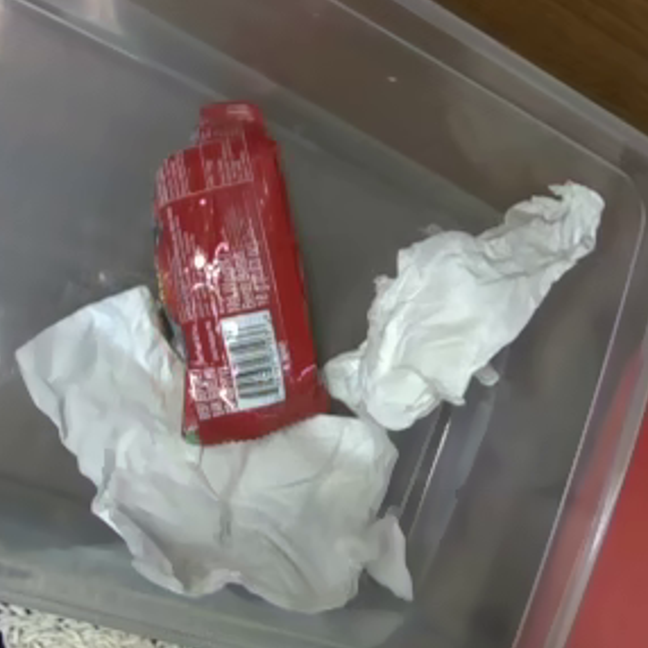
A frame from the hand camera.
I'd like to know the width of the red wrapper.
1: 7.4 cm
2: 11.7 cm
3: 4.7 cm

3

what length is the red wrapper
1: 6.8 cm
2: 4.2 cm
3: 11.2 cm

3

